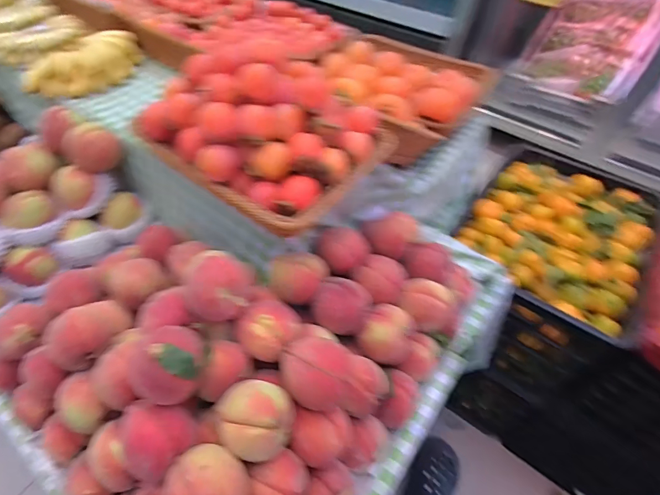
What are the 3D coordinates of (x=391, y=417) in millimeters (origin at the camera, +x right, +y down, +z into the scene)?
(76, 217, 502)

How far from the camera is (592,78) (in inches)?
65.70

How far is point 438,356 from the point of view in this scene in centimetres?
56.3

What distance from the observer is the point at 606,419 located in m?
0.81

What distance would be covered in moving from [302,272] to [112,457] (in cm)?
28.9

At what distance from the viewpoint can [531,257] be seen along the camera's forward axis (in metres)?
0.83

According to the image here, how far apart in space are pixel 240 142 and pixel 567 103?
1.70 m

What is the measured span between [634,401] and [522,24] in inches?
60.09

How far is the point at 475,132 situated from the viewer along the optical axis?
850 millimetres

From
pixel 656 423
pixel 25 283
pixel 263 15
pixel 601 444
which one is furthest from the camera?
pixel 263 15

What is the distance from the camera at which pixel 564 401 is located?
861mm

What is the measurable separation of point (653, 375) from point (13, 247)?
3.432 ft

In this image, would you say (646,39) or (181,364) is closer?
(181,364)

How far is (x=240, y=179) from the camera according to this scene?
474mm

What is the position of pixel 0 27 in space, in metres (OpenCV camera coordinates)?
(-0.659, -0.441, 0.695)

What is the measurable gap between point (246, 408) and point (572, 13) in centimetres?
196.4

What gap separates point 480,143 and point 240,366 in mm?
723

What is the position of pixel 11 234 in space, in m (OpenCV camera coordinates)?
(-0.505, -0.021, 0.553)

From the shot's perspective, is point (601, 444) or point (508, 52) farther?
point (508, 52)

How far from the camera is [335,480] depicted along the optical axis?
43.5cm

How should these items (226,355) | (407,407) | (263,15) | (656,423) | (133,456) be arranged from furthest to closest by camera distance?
(263,15) → (656,423) → (407,407) → (226,355) → (133,456)

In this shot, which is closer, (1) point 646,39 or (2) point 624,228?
(2) point 624,228

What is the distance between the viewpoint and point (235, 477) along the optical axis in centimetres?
34.6
